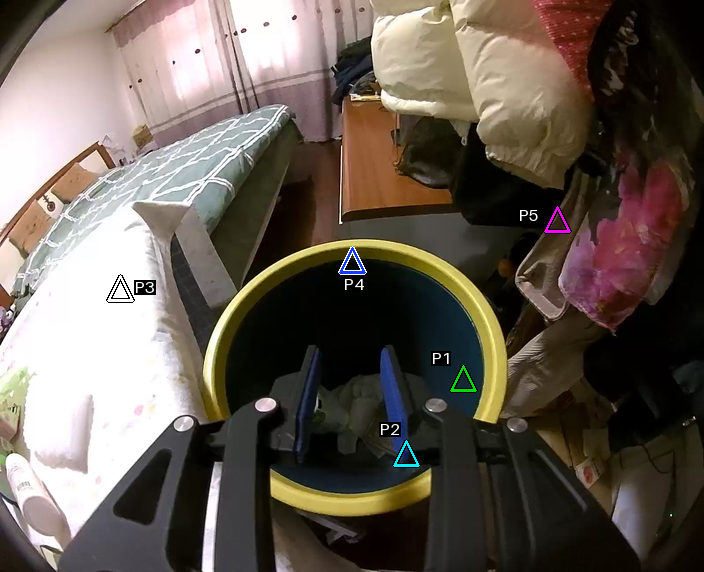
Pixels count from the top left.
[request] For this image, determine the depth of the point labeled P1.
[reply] around 8.6in
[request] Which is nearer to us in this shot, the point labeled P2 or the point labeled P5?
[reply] the point labeled P2
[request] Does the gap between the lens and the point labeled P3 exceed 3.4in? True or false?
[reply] true
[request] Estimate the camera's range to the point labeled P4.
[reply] around 10.7in
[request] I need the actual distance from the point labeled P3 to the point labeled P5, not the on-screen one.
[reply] around 17.5in
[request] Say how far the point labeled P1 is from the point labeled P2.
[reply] around 7.1in
